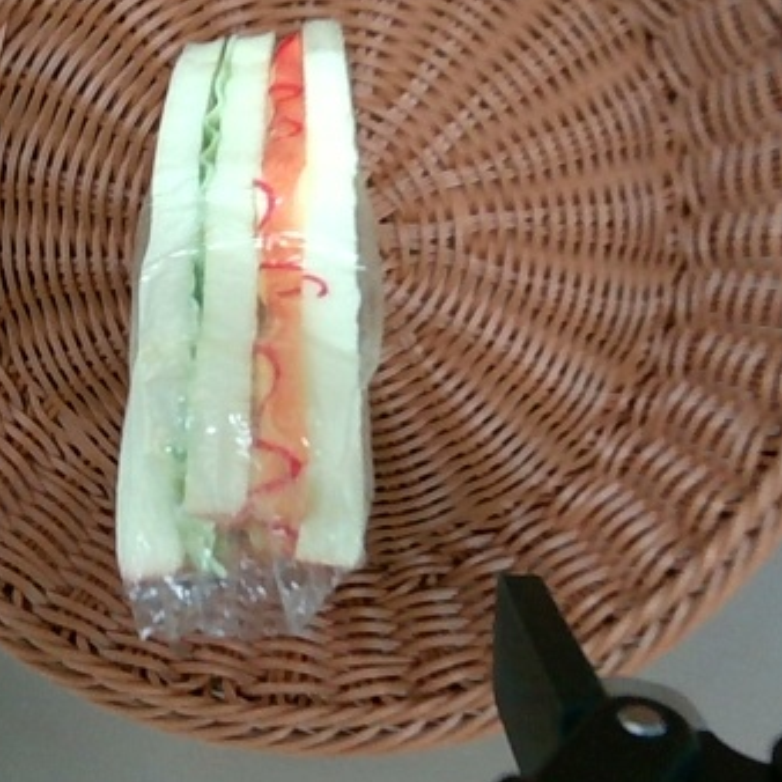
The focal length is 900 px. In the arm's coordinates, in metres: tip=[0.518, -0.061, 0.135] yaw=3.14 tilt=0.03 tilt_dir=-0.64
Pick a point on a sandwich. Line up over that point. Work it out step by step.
Sandwich: pixel (253, 311)
Where the gripper would land: (243, 564)
Offset right in the image ≈ 0.001 m
Offset up in the image ≈ 0.046 m
Image right, in the arm's axes = (cos(yaw), sin(yaw)) = (cos(3.14), sin(3.14)) = (-1.000, 0.002)
Image up, in the arm's axes = (-sin(yaw), cos(yaw)) = (-0.002, -1.000)
Move = offset right × image right + offset up × image up = 0.001 × (-1.000, 0.002) + 0.046 × (-0.002, -1.000) = (-0.001, -0.046) m
Target = tip + move = (0.518, -0.061) + (-0.001, -0.046) = (0.517, -0.107) m
Length of the move = √((-0.001)² + (-0.046)²) = 0.046 m
Already lined up (within 0.02 m)? 0.046 ≥ 0.02, so no
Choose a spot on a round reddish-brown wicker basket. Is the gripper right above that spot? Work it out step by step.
Round reddish-brown wicker basket: pixel (644, 197)
Where the gripper would land: (243, 564)
Offset right in the image ≈ 0.112 m
Offset up in the image ≈ 0.066 m
Image right, in the arm's axes = (cos(yaw), sin(yaw)) = (cos(3.14), sin(3.14)) = (-1.000, 0.002)
Image up, in the arm's axes = (-sin(yaw), cos(yaw)) = (-0.002, -1.000)
Move = offset right × image right + offset up × image up = 0.112 × (-1.000, 0.002) + 0.066 × (-0.002, -1.000) = (-0.112, -0.066) m
Target = tip + move = (0.518, -0.061) + (-0.112, -0.066) = (0.406, -0.127) m
Length of the move = √((-0.112)² + (-0.066)²) = 0.130 m
Lined up (within 0.02 m)? 0.130 ≥ 0.02, so no
